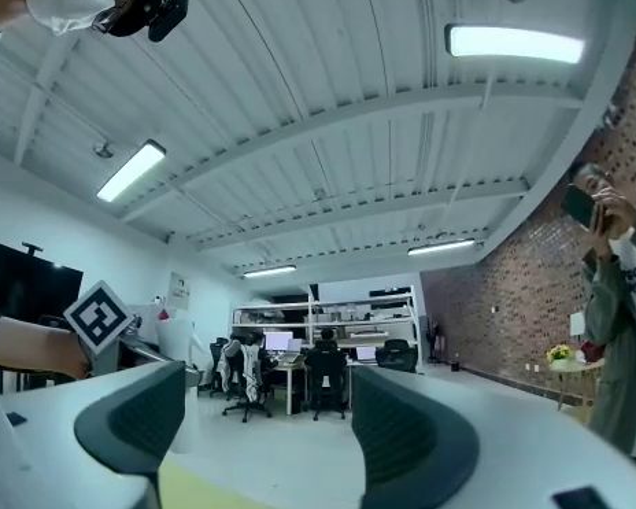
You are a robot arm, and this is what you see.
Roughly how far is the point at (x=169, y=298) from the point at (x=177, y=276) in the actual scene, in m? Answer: ~0.400 meters
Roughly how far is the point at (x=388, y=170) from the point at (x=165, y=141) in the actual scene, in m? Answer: ~2.317 meters
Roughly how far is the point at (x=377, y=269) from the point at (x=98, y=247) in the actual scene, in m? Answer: ~4.721 meters
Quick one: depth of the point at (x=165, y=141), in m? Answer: ~1.502 meters
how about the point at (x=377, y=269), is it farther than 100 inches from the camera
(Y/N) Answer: Y
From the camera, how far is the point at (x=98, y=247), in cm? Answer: ~175.7 centimeters
